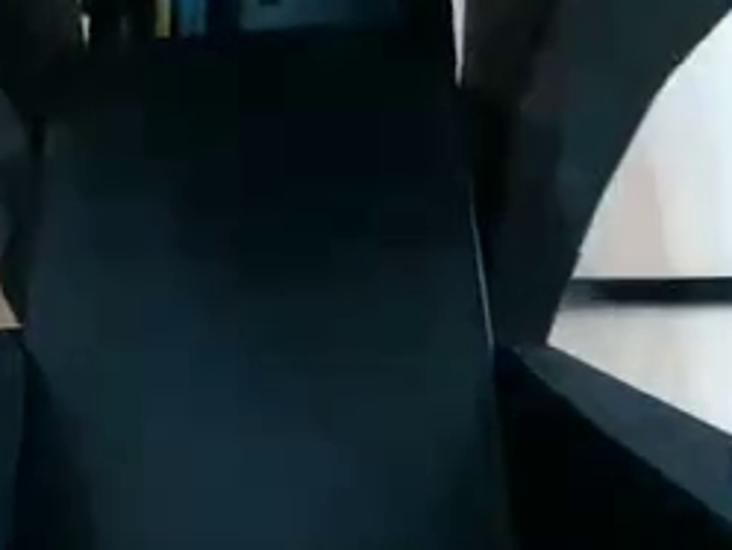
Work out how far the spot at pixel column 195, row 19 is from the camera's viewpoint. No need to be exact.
~0.11m.

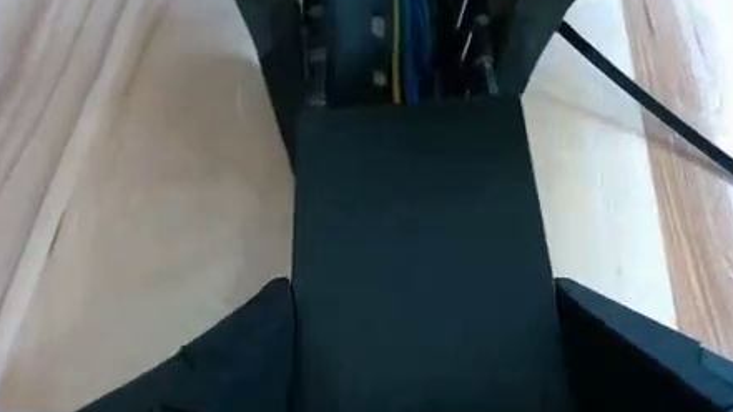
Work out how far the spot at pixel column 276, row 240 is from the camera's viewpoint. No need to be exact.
~0.16m.

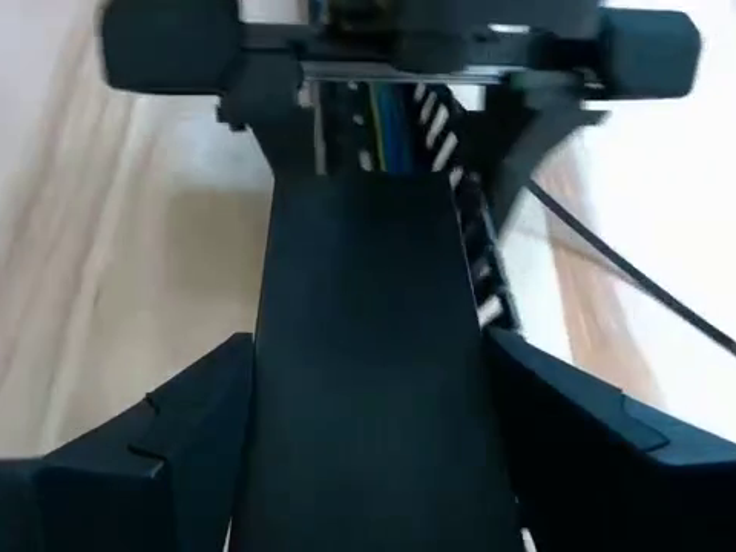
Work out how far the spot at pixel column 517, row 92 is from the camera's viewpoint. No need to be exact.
~0.16m.

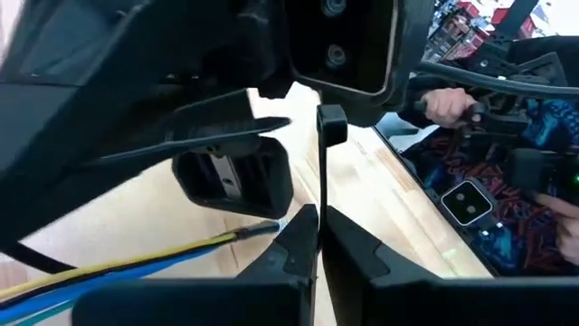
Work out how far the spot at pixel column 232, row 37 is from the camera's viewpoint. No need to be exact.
~0.09m.

